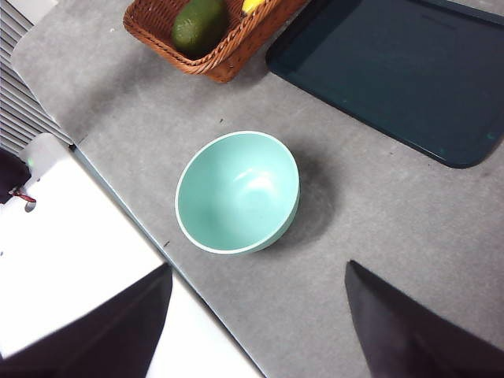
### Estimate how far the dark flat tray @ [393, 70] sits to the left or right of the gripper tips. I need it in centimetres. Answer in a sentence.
Seen from the wrist camera, the dark flat tray @ [393, 70] is offset from the fingertips by 14.0 centimetres right.

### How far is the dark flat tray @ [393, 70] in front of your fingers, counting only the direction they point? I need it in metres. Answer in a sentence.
Looking down the gripper's axis, the fingertips are behind the dark flat tray @ [393, 70] by 0.285 metres.

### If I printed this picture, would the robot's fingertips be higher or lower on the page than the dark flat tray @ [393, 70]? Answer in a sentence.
The robot's fingertips are lower in the picture.

